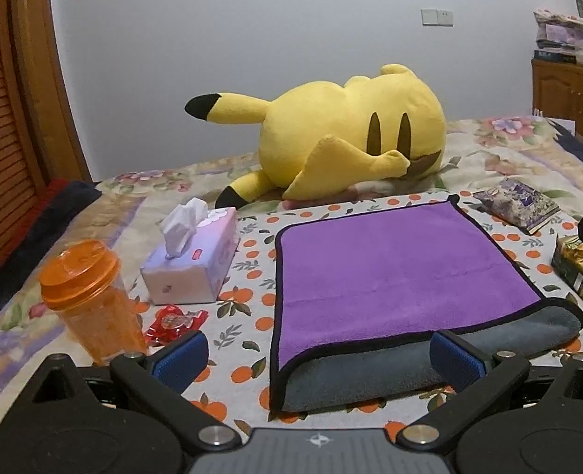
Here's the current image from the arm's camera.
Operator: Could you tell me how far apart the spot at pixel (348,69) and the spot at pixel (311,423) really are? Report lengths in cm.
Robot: It's about 164.2 centimeters.
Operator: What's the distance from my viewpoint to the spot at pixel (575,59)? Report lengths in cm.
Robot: That's 108.9 centimeters.
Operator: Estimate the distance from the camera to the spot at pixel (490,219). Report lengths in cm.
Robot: Close to 47.5 centimeters.
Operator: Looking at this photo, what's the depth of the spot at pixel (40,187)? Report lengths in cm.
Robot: About 74.2 centimeters.
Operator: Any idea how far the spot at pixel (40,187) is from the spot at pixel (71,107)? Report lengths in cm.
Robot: Close to 119.2 centimeters.
